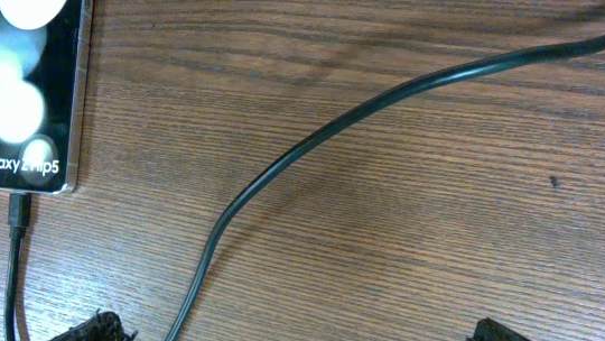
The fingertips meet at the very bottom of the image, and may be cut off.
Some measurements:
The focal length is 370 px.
Q: Along the viewing direction, how far away is the phone? Give it in centimeters. Return JSON.
A: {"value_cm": 19.8}
Q: How much left-right adjustment before the fingers are lined up with the phone? Give it in centimeters. Return JSON. Use signs: + is right.
A: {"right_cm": -14.6}
Q: In the camera's picture, would you move the gripper up or down to point at the phone? Return JSON.
A: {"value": "up"}
